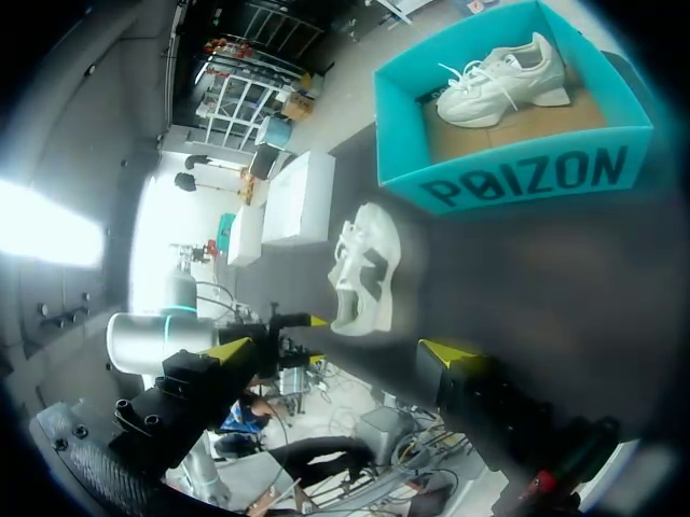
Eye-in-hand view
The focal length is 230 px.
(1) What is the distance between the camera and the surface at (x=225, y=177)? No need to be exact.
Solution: approx. 14 feet
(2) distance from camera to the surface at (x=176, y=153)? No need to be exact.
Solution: approx. 12 feet
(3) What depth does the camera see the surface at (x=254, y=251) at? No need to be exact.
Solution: approx. 4 feet
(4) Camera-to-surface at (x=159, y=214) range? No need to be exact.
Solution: approx. 11 feet
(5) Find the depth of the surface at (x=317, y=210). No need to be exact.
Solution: approx. 2 feet
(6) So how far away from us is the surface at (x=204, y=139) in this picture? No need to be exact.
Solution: approx. 13 feet
